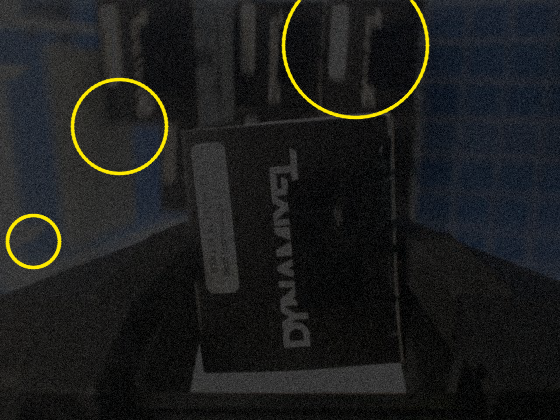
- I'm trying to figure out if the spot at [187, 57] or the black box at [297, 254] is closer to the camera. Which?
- the black box at [297, 254]
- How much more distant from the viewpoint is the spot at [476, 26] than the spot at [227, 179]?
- approx. 18.5 cm
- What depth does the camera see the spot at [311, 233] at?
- approx. 12.8 cm
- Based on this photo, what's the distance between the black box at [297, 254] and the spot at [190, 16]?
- approx. 16.0 cm
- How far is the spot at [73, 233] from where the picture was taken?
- approx. 26.8 cm
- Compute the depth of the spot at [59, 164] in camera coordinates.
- approx. 25.7 cm
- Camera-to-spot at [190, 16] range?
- approx. 24.9 cm
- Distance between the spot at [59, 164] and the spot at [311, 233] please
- approx. 16.9 cm
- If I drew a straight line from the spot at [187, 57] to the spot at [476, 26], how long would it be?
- approx. 16.3 cm
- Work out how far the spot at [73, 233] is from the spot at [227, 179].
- approx. 16.5 cm
